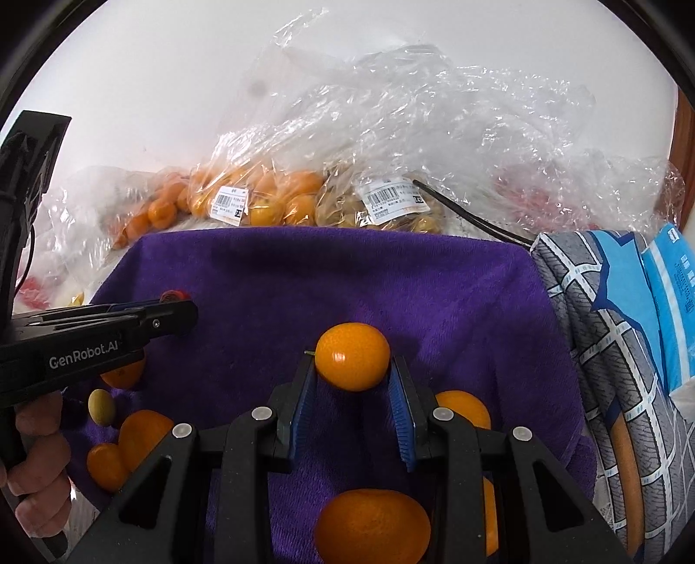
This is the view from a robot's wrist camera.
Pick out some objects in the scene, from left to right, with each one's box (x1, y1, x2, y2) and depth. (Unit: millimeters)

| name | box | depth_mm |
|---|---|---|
| purple towel | [66, 227, 596, 563] | 138 |
| clear plastic bag | [189, 10, 684, 237] | 210 |

